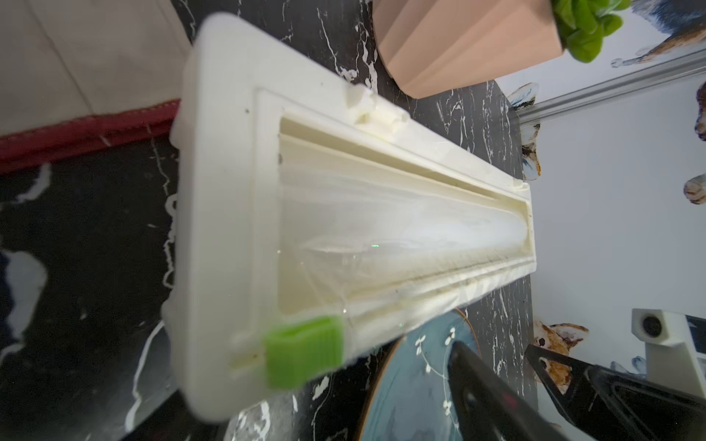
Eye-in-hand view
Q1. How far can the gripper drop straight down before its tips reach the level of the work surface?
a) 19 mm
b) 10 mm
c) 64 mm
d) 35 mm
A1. c

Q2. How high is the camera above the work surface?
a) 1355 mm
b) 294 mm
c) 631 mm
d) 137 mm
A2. d

